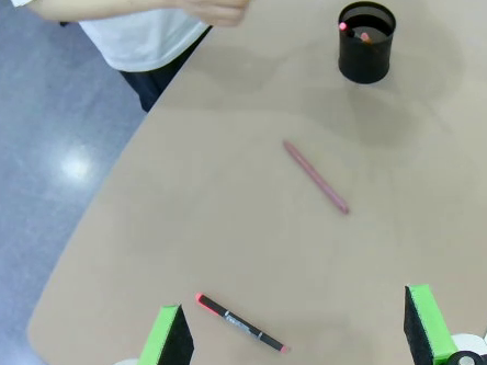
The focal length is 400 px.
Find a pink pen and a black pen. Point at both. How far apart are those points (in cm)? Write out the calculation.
Pink pen: at (316, 175), depth ≈ 55.7 cm
Black pen: at (241, 323), depth ≈ 49.7 cm
Difference in the image plane ≈ 21.9 cm
Depth difference = 55.7 − 49.7 = 6.0 cm
Distance = √(difference in the image plane² + depth difference²) = √(21.9² + 6.0²) = 22.7 cm
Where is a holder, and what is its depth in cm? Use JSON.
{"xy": [365, 40], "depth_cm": 55.7}
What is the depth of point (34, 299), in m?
1.57
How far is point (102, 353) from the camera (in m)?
0.51
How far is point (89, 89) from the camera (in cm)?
189.9
